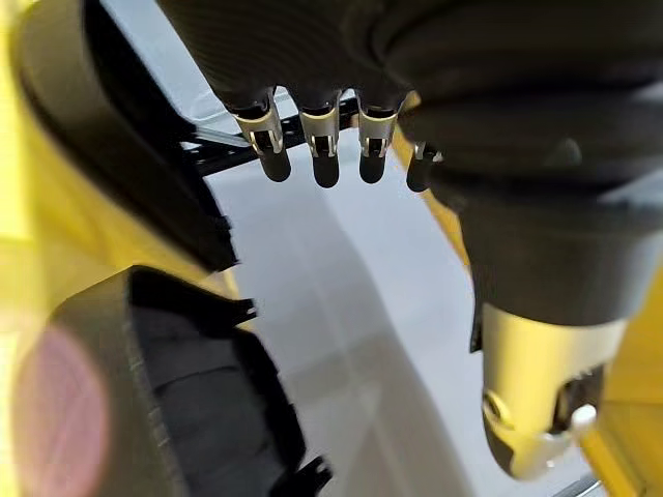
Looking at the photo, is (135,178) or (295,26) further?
(135,178)

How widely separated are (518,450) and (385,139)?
0.139 metres

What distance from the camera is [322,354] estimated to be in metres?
0.667

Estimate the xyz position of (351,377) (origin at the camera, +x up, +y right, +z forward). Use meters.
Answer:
(-0.223, 0.026, 0.654)

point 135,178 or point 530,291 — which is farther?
point 135,178

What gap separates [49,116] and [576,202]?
240 mm

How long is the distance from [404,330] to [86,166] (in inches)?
24.41

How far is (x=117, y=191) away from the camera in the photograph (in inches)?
8.64

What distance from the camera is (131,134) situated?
18.9 cm

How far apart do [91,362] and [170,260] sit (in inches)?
6.56

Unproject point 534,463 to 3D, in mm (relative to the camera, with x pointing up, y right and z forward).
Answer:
(-45, 45, 75)

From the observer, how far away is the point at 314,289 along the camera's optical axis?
2.377ft

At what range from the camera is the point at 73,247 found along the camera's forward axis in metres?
0.160

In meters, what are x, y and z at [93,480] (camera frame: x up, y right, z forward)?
(-0.066, -0.076, 0.100)

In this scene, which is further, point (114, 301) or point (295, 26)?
point (114, 301)

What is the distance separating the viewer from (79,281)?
0.156 metres

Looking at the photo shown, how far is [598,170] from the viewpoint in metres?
0.047

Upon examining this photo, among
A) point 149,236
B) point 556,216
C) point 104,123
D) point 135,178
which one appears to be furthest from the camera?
point 149,236

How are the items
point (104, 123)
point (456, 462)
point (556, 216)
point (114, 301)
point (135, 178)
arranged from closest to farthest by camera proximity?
point (556, 216) → point (114, 301) → point (104, 123) → point (135, 178) → point (456, 462)

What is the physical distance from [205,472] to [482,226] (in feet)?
0.576

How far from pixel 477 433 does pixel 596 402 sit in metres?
0.676

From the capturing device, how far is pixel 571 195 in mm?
49

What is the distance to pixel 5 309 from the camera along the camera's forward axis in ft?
0.389
